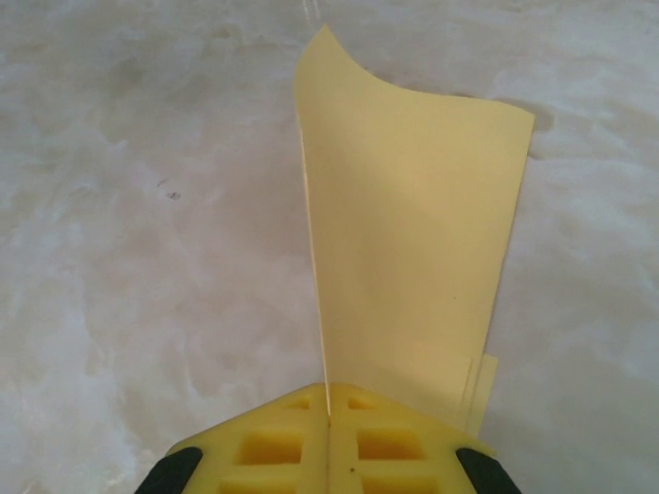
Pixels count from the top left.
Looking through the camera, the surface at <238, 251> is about 13.7 cm away.
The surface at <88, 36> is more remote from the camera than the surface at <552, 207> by 8.9 cm.
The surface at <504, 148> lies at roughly 14.6 cm from the camera.
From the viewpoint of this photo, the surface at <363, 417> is 7.3 cm away.
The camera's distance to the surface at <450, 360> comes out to 11.1 cm.
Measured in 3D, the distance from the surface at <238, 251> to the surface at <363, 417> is 7.9 cm.
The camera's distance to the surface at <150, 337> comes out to 12.3 cm.
